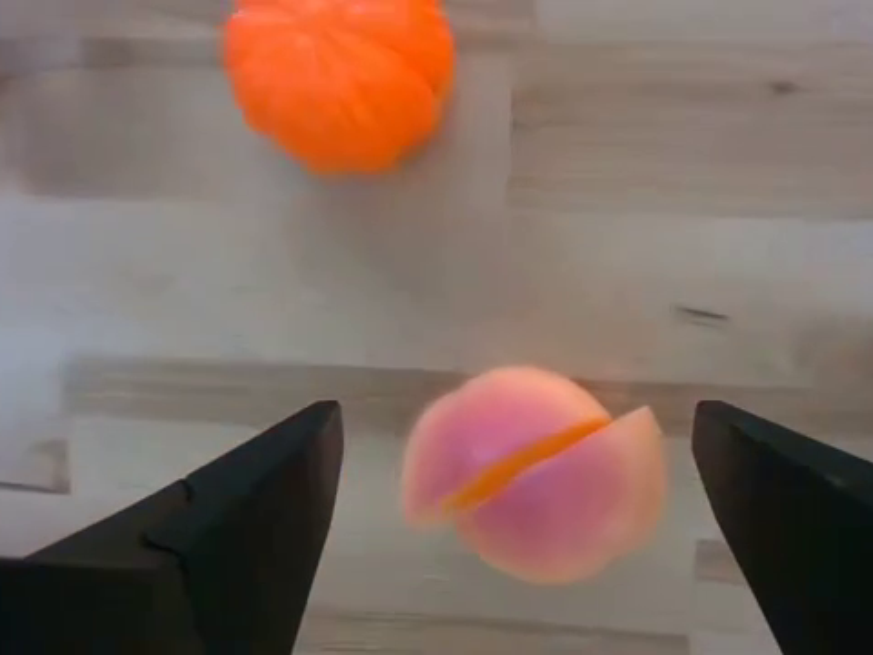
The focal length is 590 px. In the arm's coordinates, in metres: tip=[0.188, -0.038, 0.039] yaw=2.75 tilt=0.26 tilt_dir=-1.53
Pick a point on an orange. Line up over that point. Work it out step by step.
Orange: pixel (341, 79)
Where the gripper would land: (541, 373)
Gap right in the picture: about -0.042 m
Gap up in the picture: about 0.067 m
Picture right, in the arm's axes = (cos(yaw), sin(yaw)) = (cos(2.75), sin(2.75)) = (-0.924, 0.382)
Picture up, in the arm's axes = (-sin(yaw), cos(yaw)) = (-0.382, -0.924)
Move = gap right * picture right + gap up * picture up = -0.042 * (-0.924, 0.382) + 0.067 * (-0.382, -0.924) = (0.013, -0.078) m
Goal = tip + move = (0.188, -0.038) + (0.013, -0.078) = (0.201, -0.116) m
Length of the move = sqrt(0.013^2 + (-0.078)^2) = 0.079 m
Already lined up (within 0.02 m)? 0.079 >= 0.02, so no
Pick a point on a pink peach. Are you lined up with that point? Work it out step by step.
Pink peach: pixel (535, 475)
Where the gripper would land: (541, 373)
Gap right in the picture: about -0.001 m
Gap up in the picture: about -0.024 m
Picture right, in the arm's axes = (cos(yaw), sin(yaw)) = (cos(2.75), sin(2.75)) = (-0.924, 0.382)
Picture up, in the arm's axes = (-sin(yaw), cos(yaw)) = (-0.382, -0.924)
Move = gap right * picture right + gap up * picture up = -0.001 * (-0.924, 0.382) + (-0.024) * (-0.382, -0.924) = (0.010, 0.022) m
Goal = tip + move = (0.188, -0.038) + (0.010, 0.022) = (0.198, -0.016) m
Length of the move = sqrt(0.010^2 + 0.022^2) = 0.024 m
Lined up (within 0.02 m)? 0.024 >= 0.02, so no
